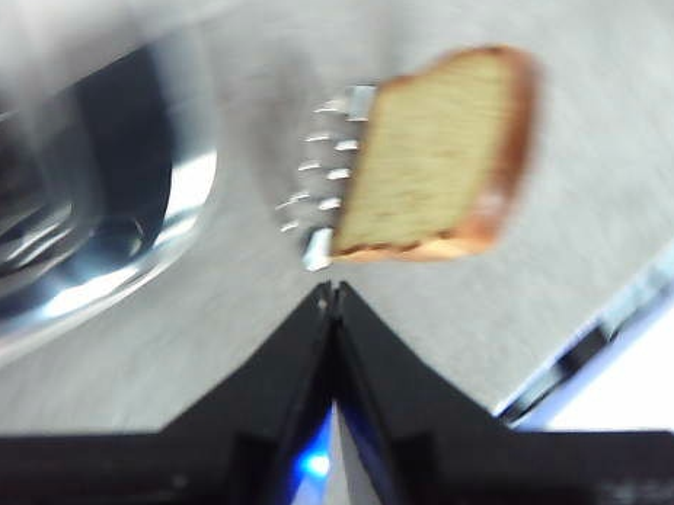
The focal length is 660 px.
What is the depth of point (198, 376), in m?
0.364
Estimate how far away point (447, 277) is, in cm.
41.0
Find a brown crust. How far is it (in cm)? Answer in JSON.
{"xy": [475, 233], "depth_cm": 28.4}
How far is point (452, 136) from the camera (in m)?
0.311
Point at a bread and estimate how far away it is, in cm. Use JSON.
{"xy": [472, 157], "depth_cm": 29.4}
